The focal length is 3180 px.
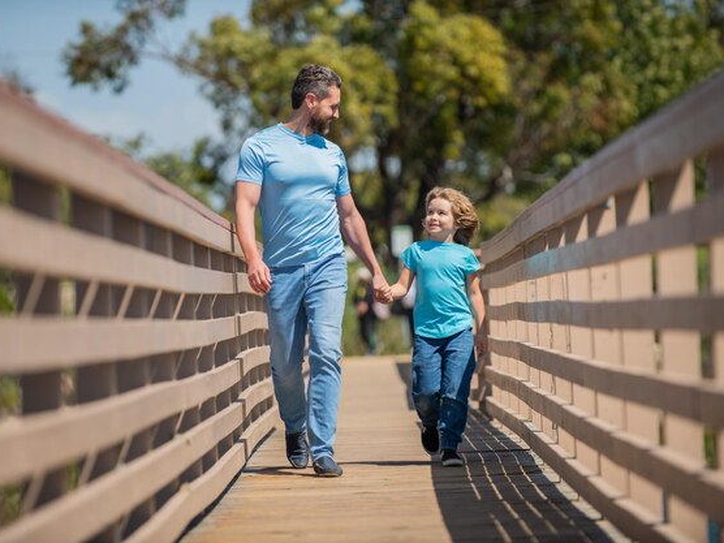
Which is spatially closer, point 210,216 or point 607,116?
point 210,216

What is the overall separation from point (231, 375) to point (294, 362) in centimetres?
66

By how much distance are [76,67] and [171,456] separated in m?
62.7

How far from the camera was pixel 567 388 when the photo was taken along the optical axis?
14.3 metres

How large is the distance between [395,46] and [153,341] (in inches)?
2462

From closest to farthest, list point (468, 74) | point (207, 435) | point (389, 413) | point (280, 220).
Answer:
1. point (207, 435)
2. point (280, 220)
3. point (389, 413)
4. point (468, 74)

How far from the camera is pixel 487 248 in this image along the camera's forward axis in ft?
74.9

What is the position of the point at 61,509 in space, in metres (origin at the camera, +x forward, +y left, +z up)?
(7.85, 0.74, -0.59)

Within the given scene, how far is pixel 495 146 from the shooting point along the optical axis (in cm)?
7651

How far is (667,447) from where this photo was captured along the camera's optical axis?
9.62 meters

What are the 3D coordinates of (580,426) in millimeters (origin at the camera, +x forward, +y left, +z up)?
(12863, -882, -627)

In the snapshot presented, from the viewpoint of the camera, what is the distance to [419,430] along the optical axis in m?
22.4

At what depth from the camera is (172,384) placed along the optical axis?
11.5 m

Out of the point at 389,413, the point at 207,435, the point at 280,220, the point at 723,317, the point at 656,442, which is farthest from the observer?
the point at 389,413

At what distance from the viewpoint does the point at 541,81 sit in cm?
7514

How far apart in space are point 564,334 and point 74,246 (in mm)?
6300

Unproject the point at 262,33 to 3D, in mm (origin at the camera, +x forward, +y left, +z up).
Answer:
(71366, 2236, 5349)

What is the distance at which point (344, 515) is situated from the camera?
13.3 meters

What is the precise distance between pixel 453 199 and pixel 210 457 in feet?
12.9

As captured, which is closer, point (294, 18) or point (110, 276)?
point (110, 276)

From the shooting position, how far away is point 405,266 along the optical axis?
18.2 m

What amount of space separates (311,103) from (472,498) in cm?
302

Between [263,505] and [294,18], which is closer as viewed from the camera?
[263,505]
